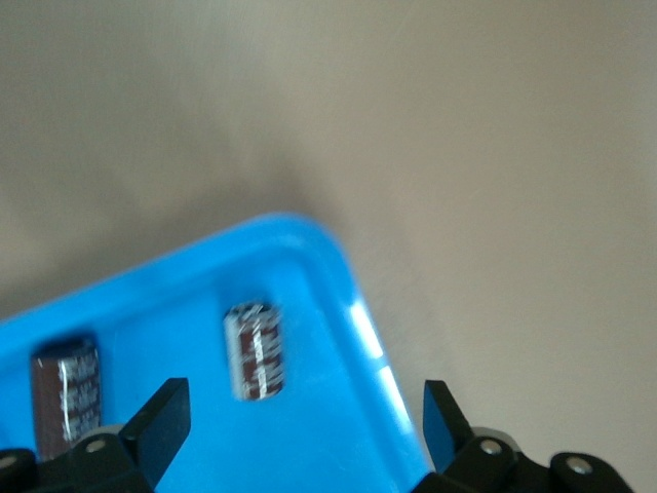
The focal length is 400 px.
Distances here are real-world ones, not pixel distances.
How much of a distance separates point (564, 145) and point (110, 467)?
270 millimetres

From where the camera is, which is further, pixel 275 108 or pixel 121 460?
pixel 275 108

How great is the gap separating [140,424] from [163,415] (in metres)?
0.01

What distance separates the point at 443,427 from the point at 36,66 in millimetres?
245

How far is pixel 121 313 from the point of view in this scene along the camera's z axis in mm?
205

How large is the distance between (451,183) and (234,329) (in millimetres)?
149

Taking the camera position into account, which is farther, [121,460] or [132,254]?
[132,254]

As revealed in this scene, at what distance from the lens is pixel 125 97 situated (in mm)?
204

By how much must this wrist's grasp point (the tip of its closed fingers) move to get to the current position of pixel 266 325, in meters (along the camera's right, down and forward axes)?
(-0.024, -0.023, 0.048)

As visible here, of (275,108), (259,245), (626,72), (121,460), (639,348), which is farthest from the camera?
(639,348)

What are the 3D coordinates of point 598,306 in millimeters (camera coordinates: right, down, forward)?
(178, 37, 263)

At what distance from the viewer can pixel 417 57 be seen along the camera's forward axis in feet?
0.72

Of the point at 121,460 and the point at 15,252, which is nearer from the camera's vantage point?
the point at 121,460

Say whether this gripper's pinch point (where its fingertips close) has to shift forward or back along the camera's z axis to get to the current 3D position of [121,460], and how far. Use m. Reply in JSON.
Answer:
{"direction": "back", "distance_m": 0.068}

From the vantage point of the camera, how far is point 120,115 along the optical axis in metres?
0.21

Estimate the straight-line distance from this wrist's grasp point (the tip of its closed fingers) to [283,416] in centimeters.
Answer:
9.1

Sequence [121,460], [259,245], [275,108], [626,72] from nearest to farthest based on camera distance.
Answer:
[121,460]
[259,245]
[275,108]
[626,72]

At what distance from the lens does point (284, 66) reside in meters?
0.21

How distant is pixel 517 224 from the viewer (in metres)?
0.24

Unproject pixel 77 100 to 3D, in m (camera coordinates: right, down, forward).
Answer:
(-0.130, -0.077, 0.202)

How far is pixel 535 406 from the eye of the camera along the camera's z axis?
10.62 inches

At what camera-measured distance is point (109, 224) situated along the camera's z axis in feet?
0.70

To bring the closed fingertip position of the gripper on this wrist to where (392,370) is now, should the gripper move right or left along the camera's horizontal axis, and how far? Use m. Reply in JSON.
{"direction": "right", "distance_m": 0.049}

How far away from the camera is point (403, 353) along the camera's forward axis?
24.9 centimetres

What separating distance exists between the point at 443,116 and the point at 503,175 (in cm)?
5.1

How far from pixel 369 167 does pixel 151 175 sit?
0.391 ft

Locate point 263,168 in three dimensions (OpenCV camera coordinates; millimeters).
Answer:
(-38, -45, 220)
